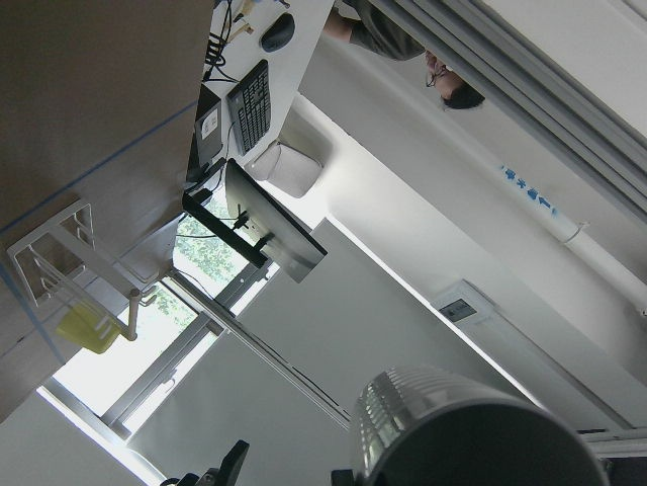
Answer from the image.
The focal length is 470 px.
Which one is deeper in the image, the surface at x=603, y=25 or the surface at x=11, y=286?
The surface at x=603, y=25.
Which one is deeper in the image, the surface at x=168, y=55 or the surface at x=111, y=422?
The surface at x=111, y=422.
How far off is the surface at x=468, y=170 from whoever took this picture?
Around 2.51 m.
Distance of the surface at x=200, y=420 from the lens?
Around 2.41 m.
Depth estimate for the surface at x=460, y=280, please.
Depth: 2.66 m.
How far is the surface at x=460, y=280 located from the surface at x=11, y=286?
Around 2.30 m, point to point.
